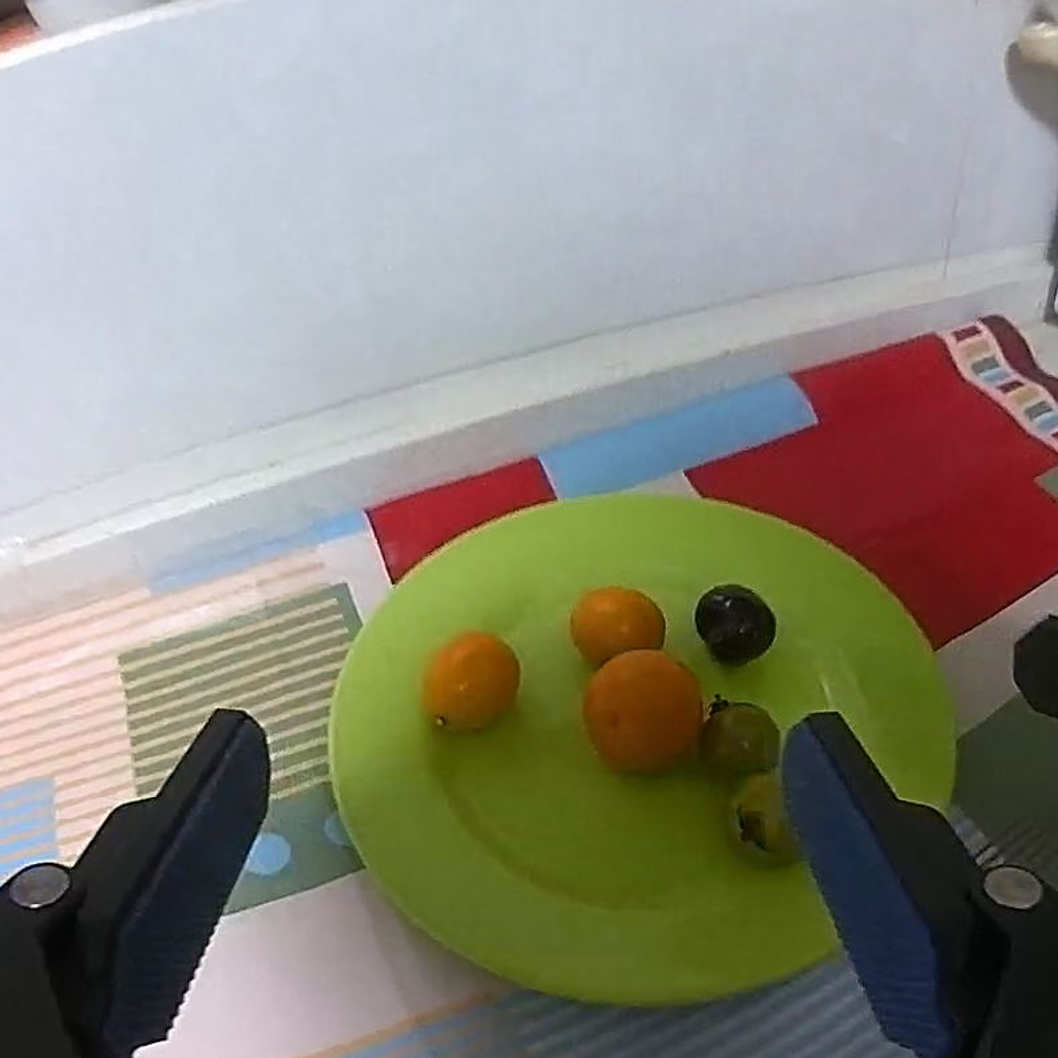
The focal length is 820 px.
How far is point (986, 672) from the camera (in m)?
0.289
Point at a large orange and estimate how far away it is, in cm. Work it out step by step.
Pixel: (642, 706)
Edge pixels: (629, 652), (658, 770)
Apparent size = sqrt((658 - 629)^2 + (770 - 652)^2) = 122 px
True size: about 4.0 cm
Distance from the camera = focal length * true size / apparent size = 820 * 4.0 / 122 = 26.9 cm
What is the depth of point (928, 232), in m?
0.451
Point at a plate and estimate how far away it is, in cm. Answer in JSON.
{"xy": [569, 875], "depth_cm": 23.7}
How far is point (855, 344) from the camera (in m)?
0.449
